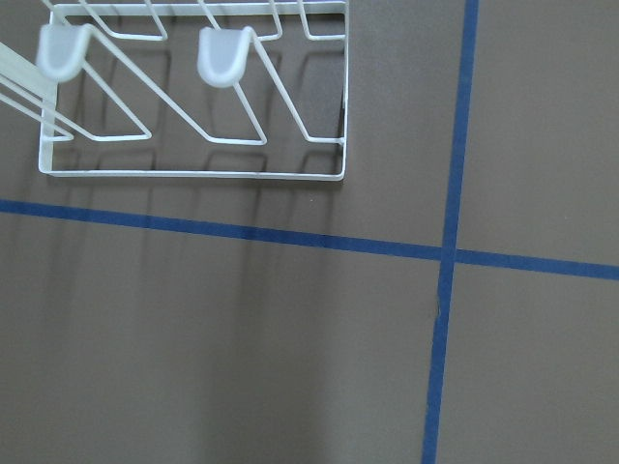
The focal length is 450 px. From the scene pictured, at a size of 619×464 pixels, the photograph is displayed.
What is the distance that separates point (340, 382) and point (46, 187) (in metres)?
0.269

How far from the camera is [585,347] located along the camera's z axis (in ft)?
1.020

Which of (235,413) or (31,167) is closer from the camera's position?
(235,413)

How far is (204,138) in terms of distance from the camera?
0.341 metres

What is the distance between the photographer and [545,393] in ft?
1.017

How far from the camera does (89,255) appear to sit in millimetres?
340

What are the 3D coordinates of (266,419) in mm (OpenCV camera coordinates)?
(-32, 135, 321)

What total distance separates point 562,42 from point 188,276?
32.8 cm

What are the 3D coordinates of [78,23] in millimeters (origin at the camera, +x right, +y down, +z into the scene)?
(-184, -164, 353)

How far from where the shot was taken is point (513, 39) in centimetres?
33.3

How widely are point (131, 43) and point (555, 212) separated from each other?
0.344 meters

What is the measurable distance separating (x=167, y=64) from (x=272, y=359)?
0.239 metres

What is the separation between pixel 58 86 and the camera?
351mm

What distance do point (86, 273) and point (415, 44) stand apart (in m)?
0.303

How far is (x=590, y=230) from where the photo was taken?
0.317m

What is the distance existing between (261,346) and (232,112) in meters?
0.177

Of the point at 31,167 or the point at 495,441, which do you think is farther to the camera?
the point at 31,167

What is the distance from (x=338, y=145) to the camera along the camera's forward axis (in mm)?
334

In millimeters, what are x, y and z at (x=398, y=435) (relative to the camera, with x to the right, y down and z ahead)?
(62, 144, 314)

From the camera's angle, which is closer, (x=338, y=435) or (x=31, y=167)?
(x=338, y=435)

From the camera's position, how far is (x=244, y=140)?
338mm
